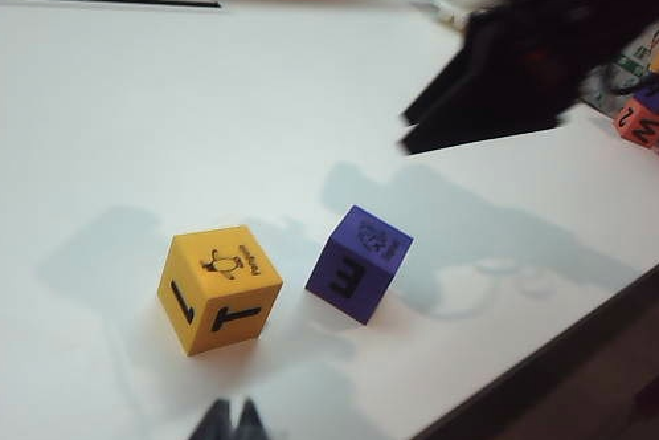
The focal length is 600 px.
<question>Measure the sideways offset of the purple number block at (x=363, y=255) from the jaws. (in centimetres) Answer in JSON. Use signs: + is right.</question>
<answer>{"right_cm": 5.3}</answer>
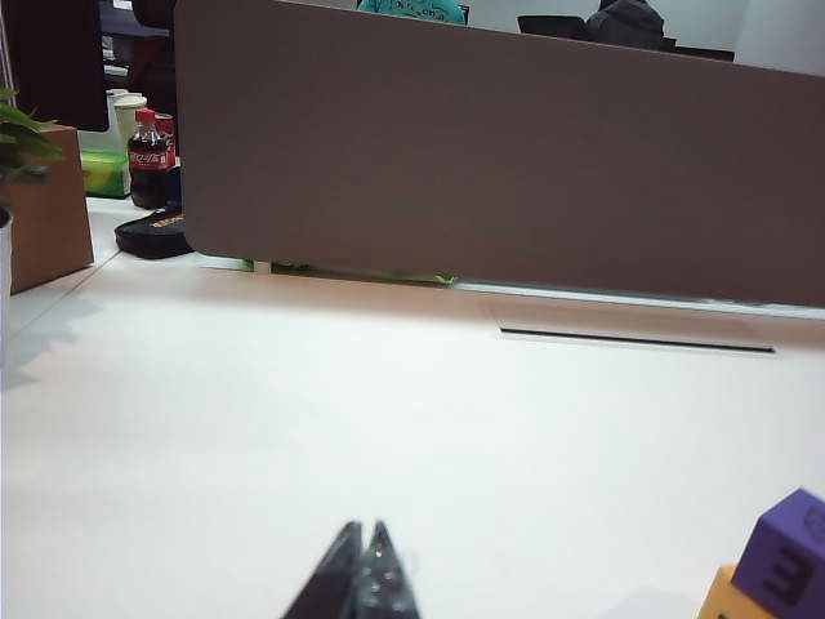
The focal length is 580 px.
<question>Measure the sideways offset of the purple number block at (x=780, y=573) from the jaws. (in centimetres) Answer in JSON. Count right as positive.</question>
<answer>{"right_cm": 20.0}</answer>
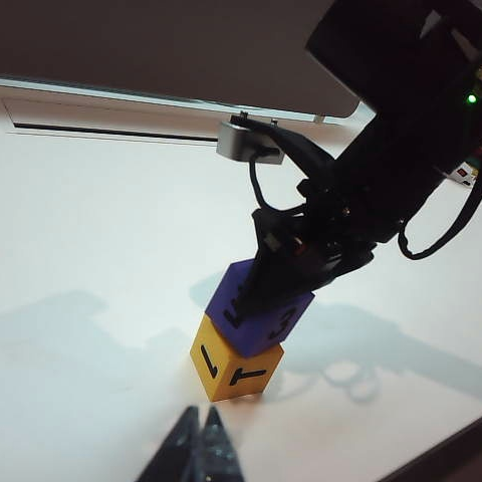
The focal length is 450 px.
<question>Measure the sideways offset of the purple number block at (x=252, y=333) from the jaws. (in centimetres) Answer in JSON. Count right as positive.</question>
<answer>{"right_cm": 1.2}</answer>
